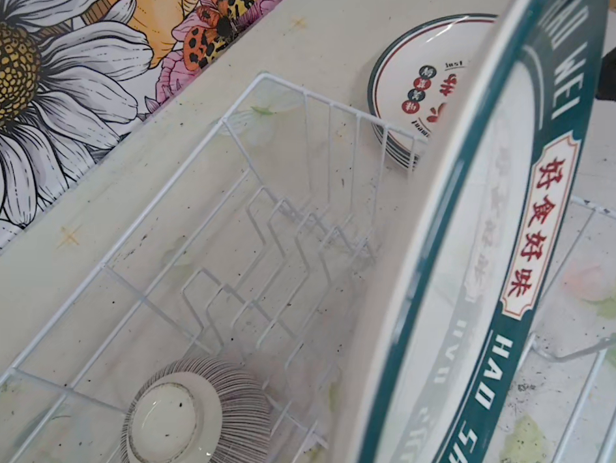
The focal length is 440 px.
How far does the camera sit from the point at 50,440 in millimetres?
392

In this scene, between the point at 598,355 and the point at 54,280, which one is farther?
the point at 54,280

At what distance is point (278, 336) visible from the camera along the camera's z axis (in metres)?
0.393

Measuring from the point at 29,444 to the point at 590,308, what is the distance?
495 millimetres

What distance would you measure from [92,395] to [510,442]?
1.174 feet

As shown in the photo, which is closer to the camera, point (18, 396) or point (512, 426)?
point (512, 426)

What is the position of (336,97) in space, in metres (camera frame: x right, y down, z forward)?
(0.033, -0.145, 0.517)

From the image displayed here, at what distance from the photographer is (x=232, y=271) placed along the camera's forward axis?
436 millimetres

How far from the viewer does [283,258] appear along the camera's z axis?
0.431m

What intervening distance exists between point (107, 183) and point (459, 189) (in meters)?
0.525

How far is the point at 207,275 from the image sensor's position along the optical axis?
17.21 inches

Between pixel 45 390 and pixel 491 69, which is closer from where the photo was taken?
pixel 491 69

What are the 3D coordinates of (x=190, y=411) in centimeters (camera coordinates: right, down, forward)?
(-8.0, 11.4, 29.9)

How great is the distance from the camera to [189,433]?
291 millimetres

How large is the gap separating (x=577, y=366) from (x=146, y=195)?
45.0 centimetres

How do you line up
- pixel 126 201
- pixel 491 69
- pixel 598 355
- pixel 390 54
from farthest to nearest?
pixel 126 201, pixel 390 54, pixel 598 355, pixel 491 69

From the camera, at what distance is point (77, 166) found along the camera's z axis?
1.815ft

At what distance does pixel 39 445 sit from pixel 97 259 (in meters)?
0.170

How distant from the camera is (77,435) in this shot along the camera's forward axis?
1.277 feet

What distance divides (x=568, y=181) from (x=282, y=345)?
0.273 meters

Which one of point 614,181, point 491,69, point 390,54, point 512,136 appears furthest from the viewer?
point 390,54

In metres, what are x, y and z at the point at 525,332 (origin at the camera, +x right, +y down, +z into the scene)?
(0.105, 0.045, 0.204)

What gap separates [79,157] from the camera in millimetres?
551
